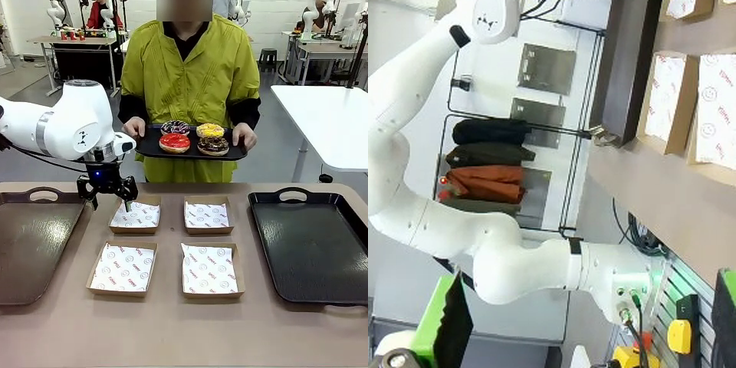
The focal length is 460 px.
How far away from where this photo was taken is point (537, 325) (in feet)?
14.48

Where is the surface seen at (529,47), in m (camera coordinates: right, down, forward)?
(-0.224, -1.318, 4.322)

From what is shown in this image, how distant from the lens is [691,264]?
0.56 metres

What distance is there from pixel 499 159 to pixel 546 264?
10.275ft

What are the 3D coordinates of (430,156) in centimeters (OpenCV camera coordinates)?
(-117.4, -25.4, 434.5)

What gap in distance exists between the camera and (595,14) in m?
4.29

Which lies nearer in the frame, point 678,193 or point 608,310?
point 678,193

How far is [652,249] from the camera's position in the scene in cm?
99.1

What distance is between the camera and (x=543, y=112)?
4388mm

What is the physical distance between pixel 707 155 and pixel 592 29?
160.83 inches

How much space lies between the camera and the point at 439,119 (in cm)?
431.2

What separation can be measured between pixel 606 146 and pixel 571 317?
11.282 ft

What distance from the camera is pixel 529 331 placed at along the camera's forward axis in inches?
173.72

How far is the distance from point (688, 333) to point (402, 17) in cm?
426.4

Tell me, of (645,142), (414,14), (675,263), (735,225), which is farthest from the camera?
(414,14)

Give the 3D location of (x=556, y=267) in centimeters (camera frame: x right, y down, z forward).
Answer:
(0.9, 17.8, 97.6)

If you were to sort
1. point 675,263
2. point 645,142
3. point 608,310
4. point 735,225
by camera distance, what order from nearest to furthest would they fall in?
point 735,225 → point 645,142 → point 675,263 → point 608,310

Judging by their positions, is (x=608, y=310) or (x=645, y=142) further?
(x=608, y=310)

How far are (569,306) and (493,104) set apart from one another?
2060mm

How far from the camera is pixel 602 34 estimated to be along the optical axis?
4.38 metres

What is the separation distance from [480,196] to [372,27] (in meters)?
2.01

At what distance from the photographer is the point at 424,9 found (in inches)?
165.35

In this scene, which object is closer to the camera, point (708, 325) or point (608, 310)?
point (708, 325)
